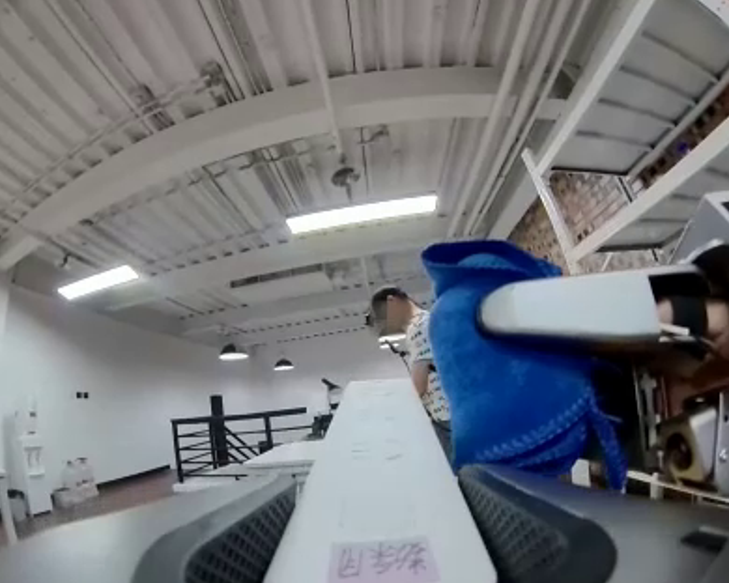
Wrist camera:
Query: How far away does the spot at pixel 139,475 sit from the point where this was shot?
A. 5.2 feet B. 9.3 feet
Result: B. 9.3 feet
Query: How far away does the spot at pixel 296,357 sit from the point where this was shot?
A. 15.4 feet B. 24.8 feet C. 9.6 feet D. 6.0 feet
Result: A. 15.4 feet
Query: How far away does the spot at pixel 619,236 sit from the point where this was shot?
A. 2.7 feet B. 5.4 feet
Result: A. 2.7 feet
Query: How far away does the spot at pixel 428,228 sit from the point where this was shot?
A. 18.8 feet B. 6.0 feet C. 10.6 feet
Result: C. 10.6 feet
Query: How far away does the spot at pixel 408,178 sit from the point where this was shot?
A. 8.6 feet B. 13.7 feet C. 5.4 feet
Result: A. 8.6 feet
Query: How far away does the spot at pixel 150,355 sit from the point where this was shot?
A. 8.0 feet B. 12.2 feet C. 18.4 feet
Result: B. 12.2 feet
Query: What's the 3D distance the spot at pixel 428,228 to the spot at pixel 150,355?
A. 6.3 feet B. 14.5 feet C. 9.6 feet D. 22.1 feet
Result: B. 14.5 feet
